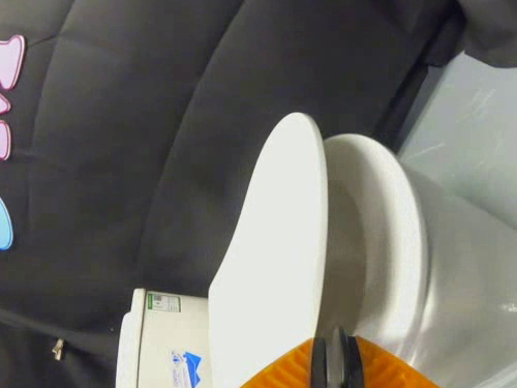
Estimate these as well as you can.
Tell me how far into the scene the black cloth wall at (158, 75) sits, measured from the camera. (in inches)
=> Around 28.5 in.
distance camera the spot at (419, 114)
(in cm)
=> Somewhere near 95.1 cm.
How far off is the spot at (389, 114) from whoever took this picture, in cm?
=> It's 95.3 cm away.
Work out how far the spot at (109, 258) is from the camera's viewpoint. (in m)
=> About 1.027 m.
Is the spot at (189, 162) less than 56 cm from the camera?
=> No.
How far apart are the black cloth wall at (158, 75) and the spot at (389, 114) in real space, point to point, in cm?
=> It comes to 69.2 cm.
